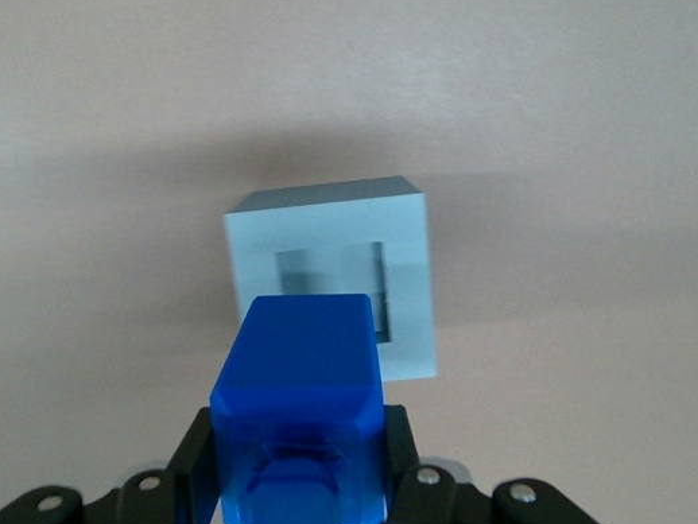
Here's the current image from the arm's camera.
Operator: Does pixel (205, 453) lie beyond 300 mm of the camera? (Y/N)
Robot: N
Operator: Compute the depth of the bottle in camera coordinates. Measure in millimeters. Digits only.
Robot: not in the image
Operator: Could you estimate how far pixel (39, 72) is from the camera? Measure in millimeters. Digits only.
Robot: 285
